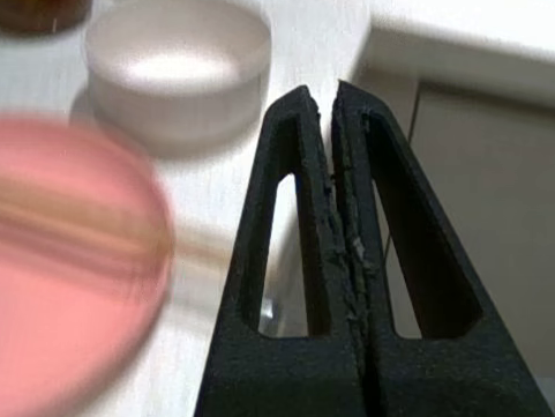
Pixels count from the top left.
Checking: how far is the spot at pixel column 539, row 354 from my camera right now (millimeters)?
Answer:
774 millimeters.
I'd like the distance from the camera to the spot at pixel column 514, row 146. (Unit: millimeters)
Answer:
618 millimeters.
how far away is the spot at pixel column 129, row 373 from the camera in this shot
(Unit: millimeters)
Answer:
320 millimeters.
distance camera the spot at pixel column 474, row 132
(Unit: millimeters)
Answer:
620 millimeters.
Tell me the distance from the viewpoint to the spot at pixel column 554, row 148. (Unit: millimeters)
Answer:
610 millimeters.
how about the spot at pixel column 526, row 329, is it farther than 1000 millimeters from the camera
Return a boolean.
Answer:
False
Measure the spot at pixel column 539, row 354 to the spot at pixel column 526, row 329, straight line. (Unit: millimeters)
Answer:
36 millimeters.
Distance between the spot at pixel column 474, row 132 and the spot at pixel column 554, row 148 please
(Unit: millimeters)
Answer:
63 millimeters.
